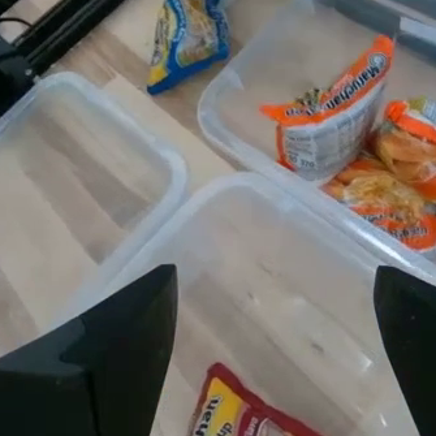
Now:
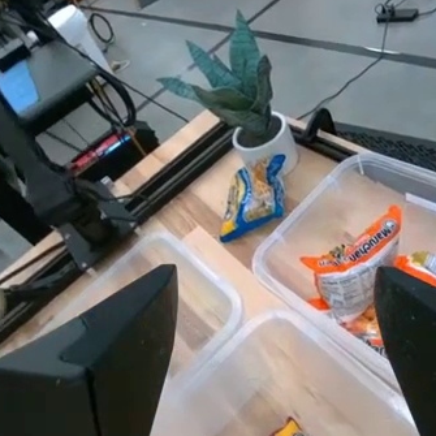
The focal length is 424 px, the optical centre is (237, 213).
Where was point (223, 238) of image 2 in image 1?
[151, 90]
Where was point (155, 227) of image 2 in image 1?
[61, 74]
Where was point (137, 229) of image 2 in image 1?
[36, 79]
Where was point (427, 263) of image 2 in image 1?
[426, 111]
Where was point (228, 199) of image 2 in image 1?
[155, 37]
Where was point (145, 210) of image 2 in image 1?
[44, 54]
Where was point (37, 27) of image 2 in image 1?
out of view
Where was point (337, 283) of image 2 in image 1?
[310, 138]
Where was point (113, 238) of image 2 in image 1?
[6, 93]
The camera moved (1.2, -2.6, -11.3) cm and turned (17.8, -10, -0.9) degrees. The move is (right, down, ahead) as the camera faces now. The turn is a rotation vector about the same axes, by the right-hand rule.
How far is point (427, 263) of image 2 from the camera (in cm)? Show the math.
Same point in image 1: (426, 111)
Lens distortion: small
With the camera's turn undone = (426, 111) rotated by (-17.8, 10, 0.9) degrees = (518, 245)
Shift in x = 518 − 427 = 91 px
Pixels from centre = 518 − 237 = 281 px
Depth = (focal length × move right − pixels from centre × move ahead) / shift = (424 × 1.2 − 281 × (-11.3)) / 91 = (508.8 − (-3175.3)) / 91 = 3684.1 / 91 = 40.5 cm
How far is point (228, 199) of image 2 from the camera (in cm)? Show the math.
Same point in image 1: (155, 37)
Lens distortion: small
With the camera's turn undone = (155, 37) rotated by (-17.8, 10, 0.9) degrees = (235, 179)
Shift in y = 179 − 199 = -20 px
Pixels from centre = 179 − 213 = -34 px
Depth = (focal length × move down − pixels from centre × move ahead) / shift = (424 × (-2.6) − (-34) × (-11.3)) / (-20) = (-1102.4 − 384.2) / (-20) = -1486.6 / (-20) = 74.3 cm
